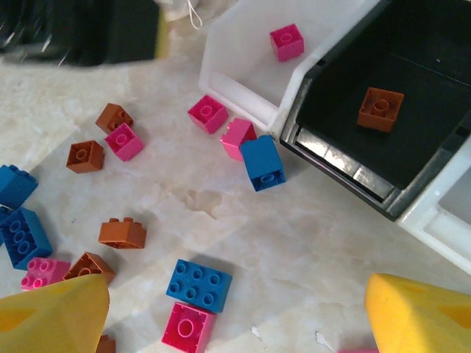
please estimate depth for the long blue lego @ (x=200, y=286)
A: 24.1 centimeters B: 39.9 centimeters C: 66.0 centimeters D: 109.0 centimeters
=> A
How broad is the long blue lego @ (x=200, y=286)?
A: 3.1 centimeters B: 2.1 centimeters
=> A
Quick check: width of the orange-brown lego @ (x=380, y=108)?
A: 3.3 centimeters B: 7.3 centimeters
=> A
Could you tell me the width of the pink lego @ (x=287, y=38)?
A: 1.7 centimeters B: 2.4 centimeters C: 5.3 centimeters D: 3.6 centimeters
=> D
how far between the orange-brown lego @ (x=380, y=108) and the pink lego @ (x=287, y=38)
A: 14.2 centimeters B: 52.9 centimeters C: 27.4 centimeters
=> A
Give me the range from the camera to the pink brick @ (x=241, y=132).
A: 16.4 centimeters B: 9.4 centimeters C: 5.4 centimeters D: 28.5 centimeters
=> D
